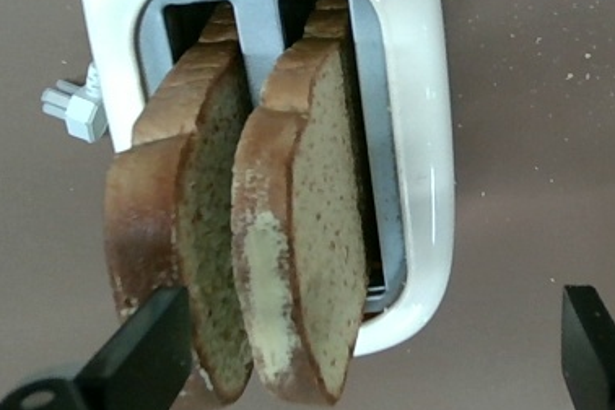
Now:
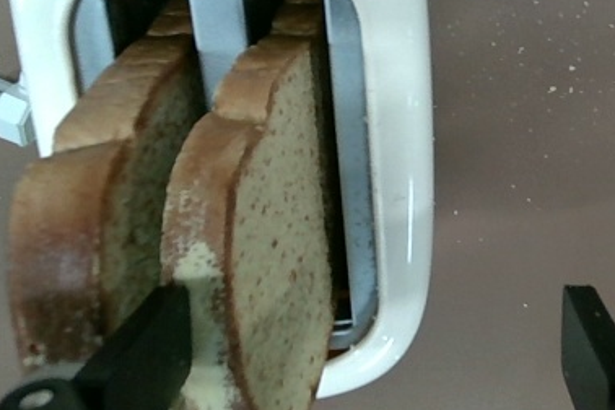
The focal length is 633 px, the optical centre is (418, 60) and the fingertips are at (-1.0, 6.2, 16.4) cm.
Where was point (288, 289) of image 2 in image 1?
[329, 257]
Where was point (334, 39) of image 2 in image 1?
[359, 39]
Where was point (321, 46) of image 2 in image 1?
[348, 46]
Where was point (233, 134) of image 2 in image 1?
[284, 122]
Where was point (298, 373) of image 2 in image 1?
[339, 331]
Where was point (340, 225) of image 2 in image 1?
[371, 203]
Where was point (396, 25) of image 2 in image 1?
[412, 24]
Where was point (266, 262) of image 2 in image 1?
[313, 232]
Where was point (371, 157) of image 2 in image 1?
[395, 141]
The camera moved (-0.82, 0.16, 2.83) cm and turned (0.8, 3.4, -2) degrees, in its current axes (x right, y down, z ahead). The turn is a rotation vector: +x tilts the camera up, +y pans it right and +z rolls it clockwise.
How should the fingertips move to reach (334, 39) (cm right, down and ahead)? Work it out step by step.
Match in image 1: (359, 39)
Lens distortion: small
Corrected for the turn = (359, 39) rotated by (-0.8, -3.4, 2) degrees = (322, 45)
Disparity in x = 322 - 334 = -12 px
Pixels from centre = 322 - 418 = -96 px
Depth = (focal length × move right - pixels from centre × move ahead) / disparity = (633 × (-0.82) - (-96) × 2.83) / (-12) = (-519.06 - (-271.68)) / (-12) = -247.38 / (-12) = 20.6 cm
Right of the camera = (x - centre x) × depth / focal length = (334 - 418) × 20.6 / 633 = -2.7 cm
Down from the camera = (y - centre y) × depth / focal length = (39 - 60) × 20.6 / 633 = -0.7 cm
Offset = (right, down, depth) - fingertips = (-2.7, -0.7, 20.6) - (-1.0, 6.2, 16.4) = (-1.7, -6.9, 4.2) cm
Between the fingers? no
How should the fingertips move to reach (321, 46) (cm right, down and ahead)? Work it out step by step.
Match in image 1: (348, 46)
Lens distortion: small, but there's too little parallax to triangulate reliably
Depth ≈ 21.3 cm
Right of the camera = (x - centre x) × depth / focal length = (321 - 418) × 21.3 / 633 = -3.3 cm
Down from the camera = (y - centre y) × depth / focal length = (46 - 60) × 21.3 / 633 = -0.5 cm
Offset = (right, down, depth) - fingertips = (-3.3, -0.5, 21.3) - (-1.0, 6.2, 16.4) = (-2.3, -6.7, 4.9) cm
Between the fingers? no
